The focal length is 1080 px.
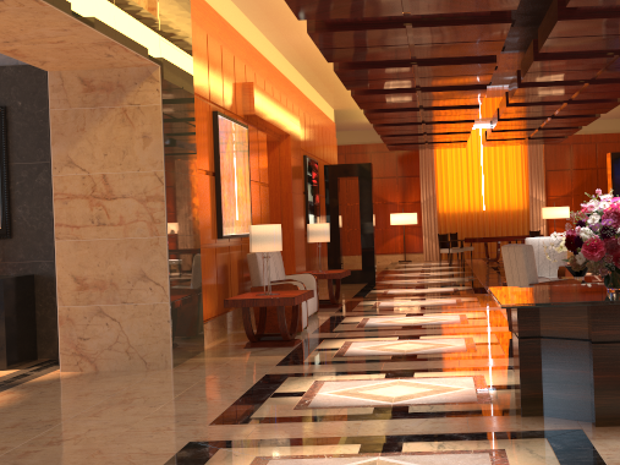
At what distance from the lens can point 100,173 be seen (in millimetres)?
9989

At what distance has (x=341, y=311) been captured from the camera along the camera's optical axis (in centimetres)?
1551

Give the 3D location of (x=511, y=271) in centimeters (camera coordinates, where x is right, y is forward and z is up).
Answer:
(208, 1106, -40)

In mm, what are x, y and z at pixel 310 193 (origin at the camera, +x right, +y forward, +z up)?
(9, 20925, 743)

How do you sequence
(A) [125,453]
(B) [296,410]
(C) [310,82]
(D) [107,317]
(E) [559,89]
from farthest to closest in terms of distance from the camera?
(C) [310,82]
(E) [559,89]
(D) [107,317]
(B) [296,410]
(A) [125,453]

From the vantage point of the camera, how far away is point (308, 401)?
25.1ft

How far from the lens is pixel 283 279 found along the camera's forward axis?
14709mm

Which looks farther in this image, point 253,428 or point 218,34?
point 218,34

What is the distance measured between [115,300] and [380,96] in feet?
27.7

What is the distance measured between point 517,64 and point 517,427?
49.3 ft

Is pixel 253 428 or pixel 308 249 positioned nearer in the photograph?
pixel 253 428

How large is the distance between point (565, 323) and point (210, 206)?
625cm

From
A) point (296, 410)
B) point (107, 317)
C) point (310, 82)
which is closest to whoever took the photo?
point (296, 410)

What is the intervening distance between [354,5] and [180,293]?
10.3 feet

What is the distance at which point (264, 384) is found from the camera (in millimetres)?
8612

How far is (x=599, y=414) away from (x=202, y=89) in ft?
22.5

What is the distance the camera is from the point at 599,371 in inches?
244

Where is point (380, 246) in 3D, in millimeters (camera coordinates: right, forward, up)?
(2238, 33986, -441)

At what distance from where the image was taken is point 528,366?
664 cm

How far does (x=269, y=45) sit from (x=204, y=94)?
542 centimetres

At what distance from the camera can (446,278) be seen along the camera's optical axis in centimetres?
2304

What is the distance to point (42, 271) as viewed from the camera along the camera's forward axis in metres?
11.2
